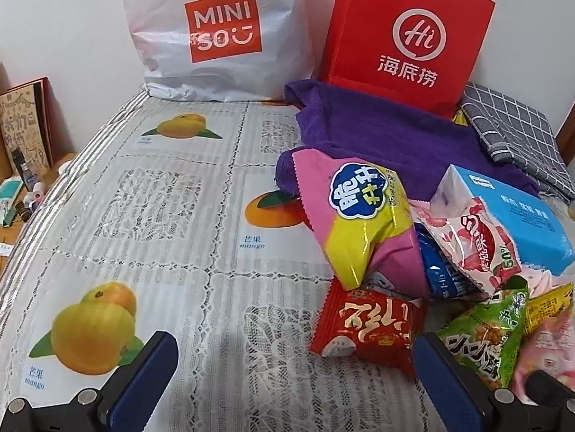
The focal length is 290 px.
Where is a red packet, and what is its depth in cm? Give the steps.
Position in the image: (368, 326)
Edge pixels: (361, 360), (378, 292)
Span in pixels = sqrt((378 - 361)**2 + (360 - 292)**2) = 70 px
Actual span ~ 3.9 cm
Distance = focal length * actual span / span in pixels = 290 * 3.9 / 70 = 16.2 cm
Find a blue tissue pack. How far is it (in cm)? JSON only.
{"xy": [515, 217], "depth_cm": 19.1}
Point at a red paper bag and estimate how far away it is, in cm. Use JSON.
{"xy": [406, 22], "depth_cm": 29.0}
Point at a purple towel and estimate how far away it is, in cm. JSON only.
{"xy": [372, 132], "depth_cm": 35.6}
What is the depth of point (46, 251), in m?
0.160
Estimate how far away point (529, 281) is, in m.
0.158
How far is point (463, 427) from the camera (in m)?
0.064
